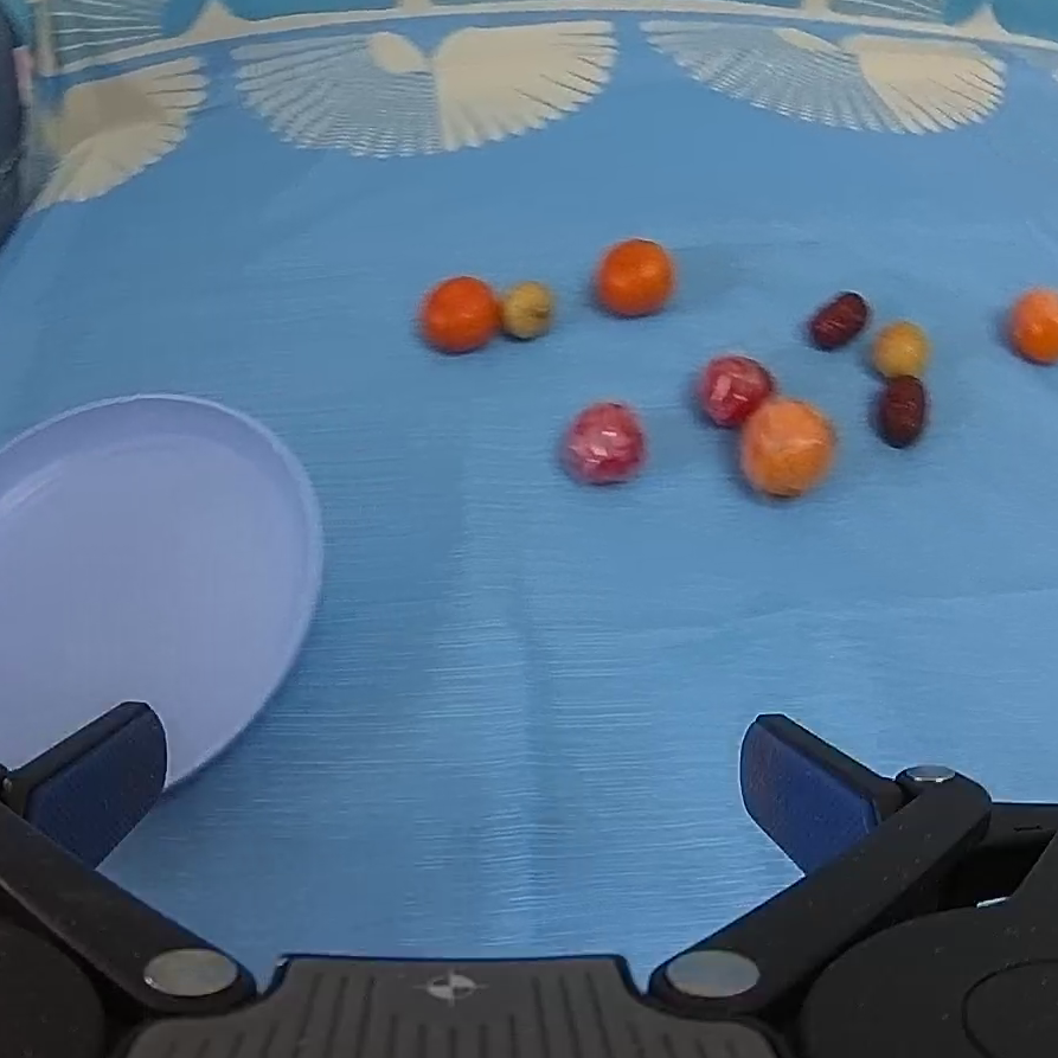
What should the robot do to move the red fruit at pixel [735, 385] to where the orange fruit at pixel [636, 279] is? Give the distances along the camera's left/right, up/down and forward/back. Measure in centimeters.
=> Left by 3.2 cm, up by 5.7 cm, forward by 4.5 cm
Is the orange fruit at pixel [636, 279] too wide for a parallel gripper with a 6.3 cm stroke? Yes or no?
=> No
